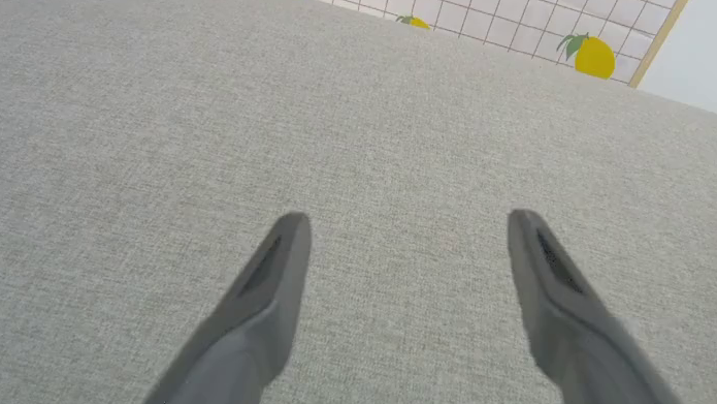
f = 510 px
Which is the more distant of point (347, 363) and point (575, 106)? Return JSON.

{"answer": "point (575, 106)"}

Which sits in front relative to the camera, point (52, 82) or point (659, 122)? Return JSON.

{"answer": "point (52, 82)"}

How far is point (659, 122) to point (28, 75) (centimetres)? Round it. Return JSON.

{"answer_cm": 43}

